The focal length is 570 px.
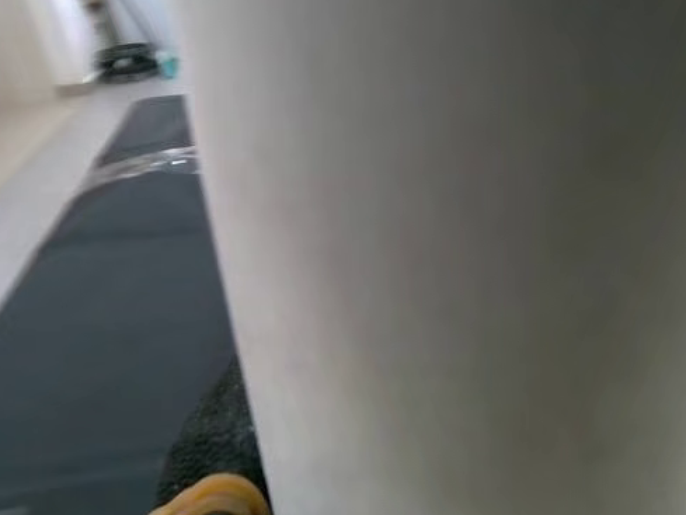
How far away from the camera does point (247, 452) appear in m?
0.07

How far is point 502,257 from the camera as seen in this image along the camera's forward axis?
0.04 metres

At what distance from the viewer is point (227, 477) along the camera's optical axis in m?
0.07

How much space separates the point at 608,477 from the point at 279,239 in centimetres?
3.9

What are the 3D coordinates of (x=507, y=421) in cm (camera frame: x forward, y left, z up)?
(5.1, -1.5, -1.5)

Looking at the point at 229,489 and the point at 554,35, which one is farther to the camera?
the point at 229,489

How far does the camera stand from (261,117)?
45 mm

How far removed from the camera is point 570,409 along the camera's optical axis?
1.94 inches

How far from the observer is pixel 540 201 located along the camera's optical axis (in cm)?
4.0

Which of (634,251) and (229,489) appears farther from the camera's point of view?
(229,489)

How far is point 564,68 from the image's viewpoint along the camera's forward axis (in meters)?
0.04

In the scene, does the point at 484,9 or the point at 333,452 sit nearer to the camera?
the point at 484,9

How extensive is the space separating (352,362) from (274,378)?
0.035ft

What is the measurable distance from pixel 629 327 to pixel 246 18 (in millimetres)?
38

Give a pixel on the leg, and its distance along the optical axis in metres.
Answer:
[486, 226], 0.042 metres

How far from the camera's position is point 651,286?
4.2cm

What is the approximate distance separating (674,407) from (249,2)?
4.9 cm

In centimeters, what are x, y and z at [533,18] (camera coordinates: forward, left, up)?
(3.6, -1.3, 1.6)
